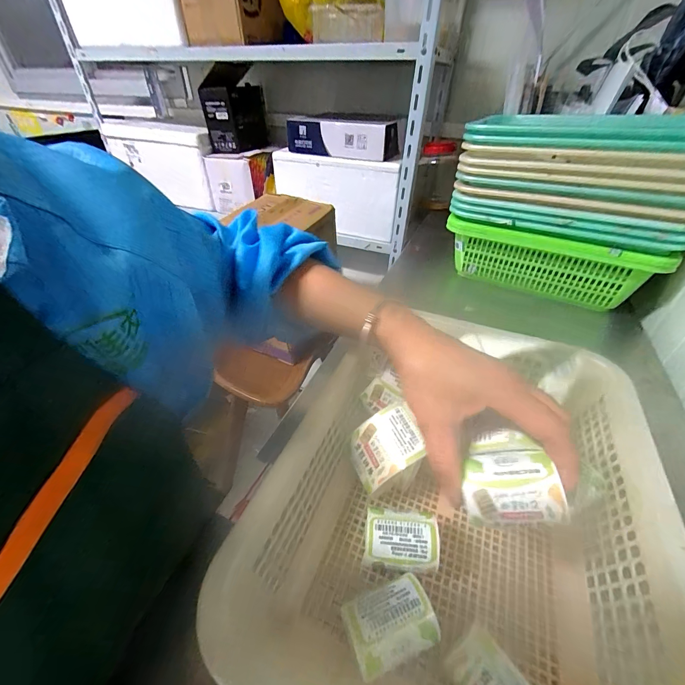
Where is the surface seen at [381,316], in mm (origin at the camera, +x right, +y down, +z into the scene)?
(30, -19, 240)

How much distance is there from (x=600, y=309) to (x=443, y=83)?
782 millimetres

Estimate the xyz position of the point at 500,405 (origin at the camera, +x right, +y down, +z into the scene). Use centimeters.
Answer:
(9.4, 3.7, 19.1)

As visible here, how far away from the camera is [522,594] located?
0.821 ft

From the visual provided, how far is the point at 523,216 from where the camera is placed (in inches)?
20.71

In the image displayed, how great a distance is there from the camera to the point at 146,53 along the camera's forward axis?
0.993 meters

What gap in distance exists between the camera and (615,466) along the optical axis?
265mm

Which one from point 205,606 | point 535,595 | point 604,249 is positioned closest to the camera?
point 205,606

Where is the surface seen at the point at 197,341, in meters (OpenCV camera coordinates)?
(-0.108, -0.001, 0.238)

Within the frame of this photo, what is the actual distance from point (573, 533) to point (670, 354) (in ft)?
1.284

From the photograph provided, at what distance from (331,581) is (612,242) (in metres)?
0.588

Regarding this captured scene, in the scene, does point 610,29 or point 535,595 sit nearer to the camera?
point 535,595

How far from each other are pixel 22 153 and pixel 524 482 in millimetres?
328

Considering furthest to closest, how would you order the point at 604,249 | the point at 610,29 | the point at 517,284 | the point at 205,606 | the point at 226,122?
the point at 226,122 > the point at 610,29 > the point at 517,284 > the point at 604,249 > the point at 205,606

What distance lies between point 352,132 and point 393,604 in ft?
3.165

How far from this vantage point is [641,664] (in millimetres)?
187

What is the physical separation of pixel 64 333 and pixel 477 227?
59.4 cm

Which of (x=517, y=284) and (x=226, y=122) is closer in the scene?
(x=517, y=284)

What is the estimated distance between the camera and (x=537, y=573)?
10.26 inches

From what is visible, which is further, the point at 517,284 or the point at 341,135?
the point at 341,135

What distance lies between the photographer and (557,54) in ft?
2.677

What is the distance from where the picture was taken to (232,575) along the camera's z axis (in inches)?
7.70

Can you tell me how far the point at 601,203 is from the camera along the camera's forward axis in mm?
473
